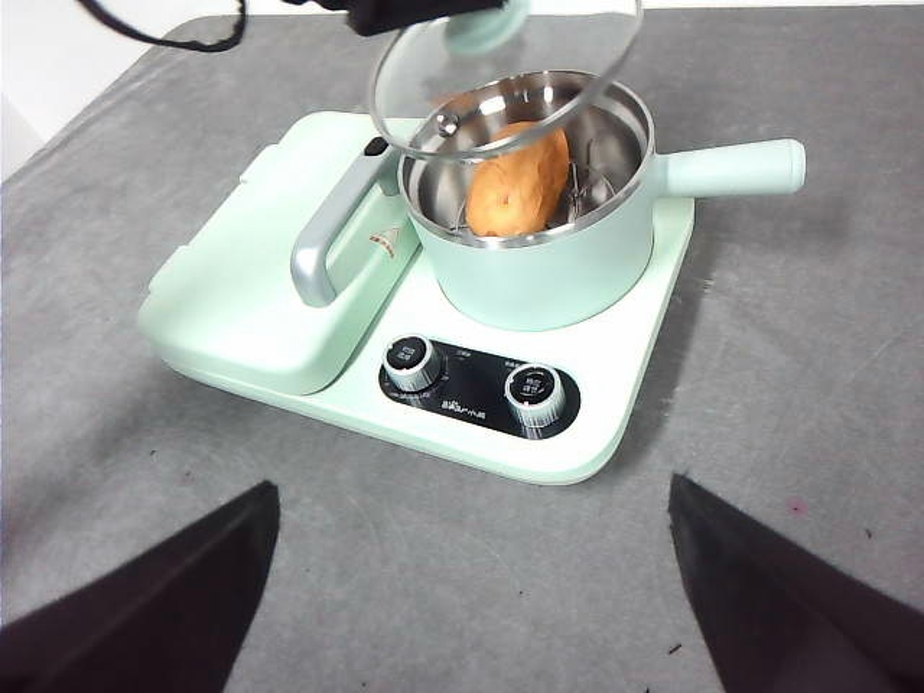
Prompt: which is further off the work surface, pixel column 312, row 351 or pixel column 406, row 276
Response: Pixel column 312, row 351

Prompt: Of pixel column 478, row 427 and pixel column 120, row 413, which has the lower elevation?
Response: Pixel column 120, row 413

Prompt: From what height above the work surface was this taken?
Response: 38.3 centimetres

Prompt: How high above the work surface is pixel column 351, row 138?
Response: 9.0 centimetres

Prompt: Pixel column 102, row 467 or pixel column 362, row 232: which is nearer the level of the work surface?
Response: Pixel column 102, row 467

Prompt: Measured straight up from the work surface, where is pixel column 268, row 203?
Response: 8.8 centimetres

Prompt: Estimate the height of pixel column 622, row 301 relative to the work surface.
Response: 5.5 centimetres

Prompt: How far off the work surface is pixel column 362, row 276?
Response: 8.4 centimetres

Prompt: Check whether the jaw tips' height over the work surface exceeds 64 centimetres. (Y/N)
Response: N

